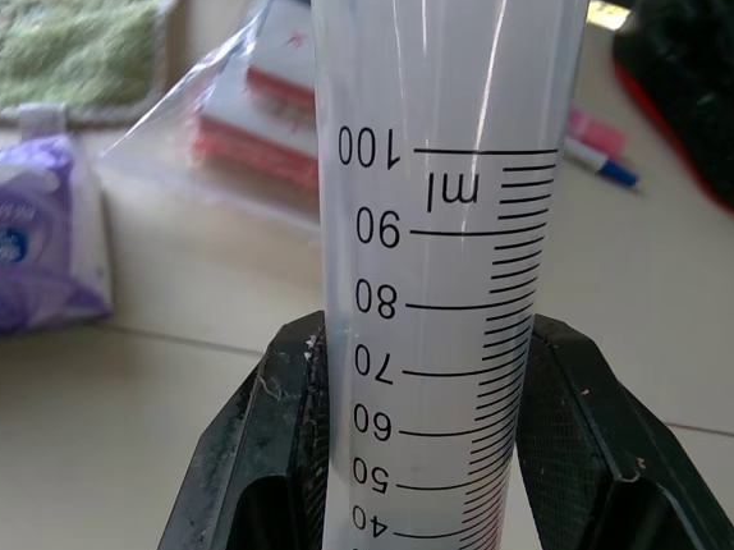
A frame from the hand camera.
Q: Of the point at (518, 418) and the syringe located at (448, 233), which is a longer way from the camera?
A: point at (518, 418)
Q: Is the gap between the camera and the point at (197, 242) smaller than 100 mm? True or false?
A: False.
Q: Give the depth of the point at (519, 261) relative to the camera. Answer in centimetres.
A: 7.0
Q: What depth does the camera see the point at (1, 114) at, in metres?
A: 0.309
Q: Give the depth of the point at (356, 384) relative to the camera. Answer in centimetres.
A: 7.7
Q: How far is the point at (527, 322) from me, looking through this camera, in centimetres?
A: 7.7
